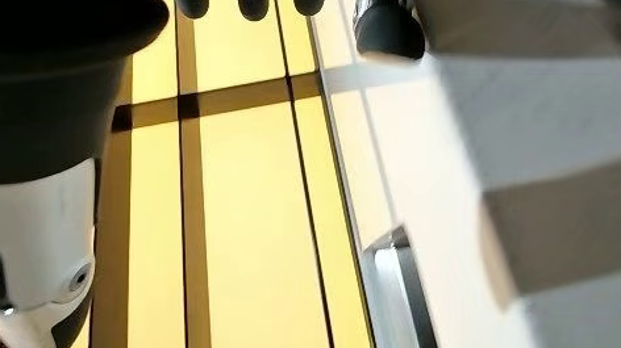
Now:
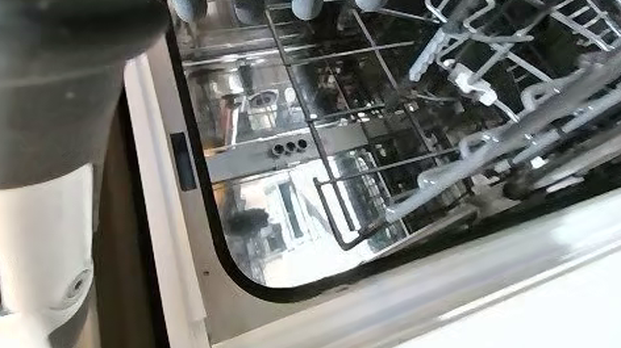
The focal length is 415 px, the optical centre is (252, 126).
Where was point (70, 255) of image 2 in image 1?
on the gripper
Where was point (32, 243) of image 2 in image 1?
on the gripper
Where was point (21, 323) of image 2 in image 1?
on the gripper
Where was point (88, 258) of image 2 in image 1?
on the gripper
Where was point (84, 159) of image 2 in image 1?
on the gripper
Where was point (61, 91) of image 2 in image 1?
on the gripper
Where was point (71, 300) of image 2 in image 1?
on the gripper
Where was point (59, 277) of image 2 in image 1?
on the gripper
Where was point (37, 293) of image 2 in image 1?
on the gripper
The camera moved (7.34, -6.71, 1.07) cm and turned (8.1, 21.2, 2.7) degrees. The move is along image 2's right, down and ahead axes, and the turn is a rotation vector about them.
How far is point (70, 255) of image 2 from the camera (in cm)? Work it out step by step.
Match in image 1: it moves with the camera, so can't triangulate
Depth ≈ 6.6 cm
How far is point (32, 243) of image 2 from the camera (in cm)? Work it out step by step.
Match in image 1: it moves with the camera, so can't triangulate
Depth ≈ 6.0 cm
